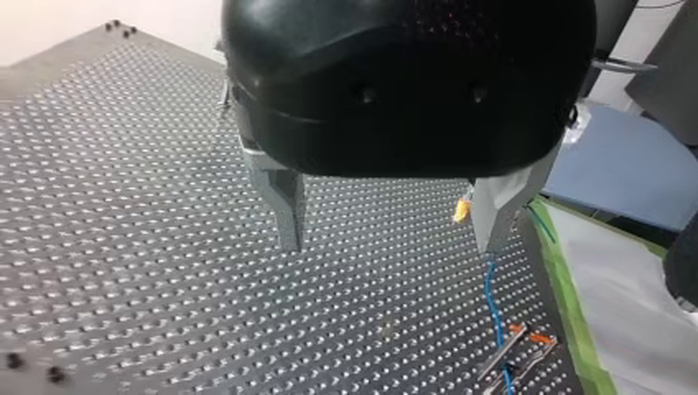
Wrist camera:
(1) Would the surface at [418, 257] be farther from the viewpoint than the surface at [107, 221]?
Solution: Yep
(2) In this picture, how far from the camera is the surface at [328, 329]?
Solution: 50.0 centimetres
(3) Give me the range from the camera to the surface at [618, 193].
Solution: 106.3 centimetres
